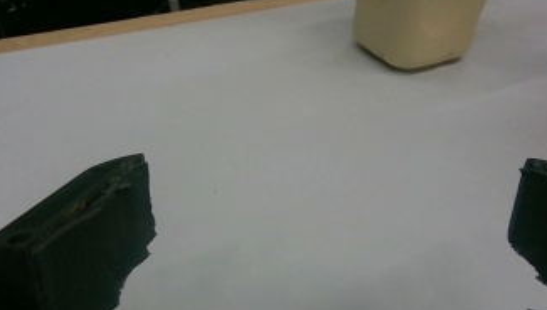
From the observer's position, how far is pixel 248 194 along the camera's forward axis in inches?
7.84

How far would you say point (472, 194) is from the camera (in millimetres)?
191

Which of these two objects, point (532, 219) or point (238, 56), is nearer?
point (532, 219)

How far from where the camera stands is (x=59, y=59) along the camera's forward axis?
332 mm

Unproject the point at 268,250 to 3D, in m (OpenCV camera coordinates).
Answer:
(-0.002, 0.045, 0.172)

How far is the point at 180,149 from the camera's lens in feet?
0.76

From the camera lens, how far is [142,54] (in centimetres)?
33.5

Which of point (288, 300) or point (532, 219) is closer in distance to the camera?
point (532, 219)

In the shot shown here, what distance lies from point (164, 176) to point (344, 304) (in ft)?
0.40

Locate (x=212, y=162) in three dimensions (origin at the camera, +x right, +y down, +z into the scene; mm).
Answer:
(-36, 5, 220)

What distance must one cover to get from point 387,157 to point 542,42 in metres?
0.24

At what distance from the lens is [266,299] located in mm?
154

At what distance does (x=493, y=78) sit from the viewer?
0.28 m

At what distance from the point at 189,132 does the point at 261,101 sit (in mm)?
57

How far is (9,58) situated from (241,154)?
25.6 cm

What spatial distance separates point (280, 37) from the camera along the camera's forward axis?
35.3 centimetres

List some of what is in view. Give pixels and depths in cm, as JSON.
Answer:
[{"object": "cup", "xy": [423, 5], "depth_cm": 25.2}]

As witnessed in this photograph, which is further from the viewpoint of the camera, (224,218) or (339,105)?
(339,105)
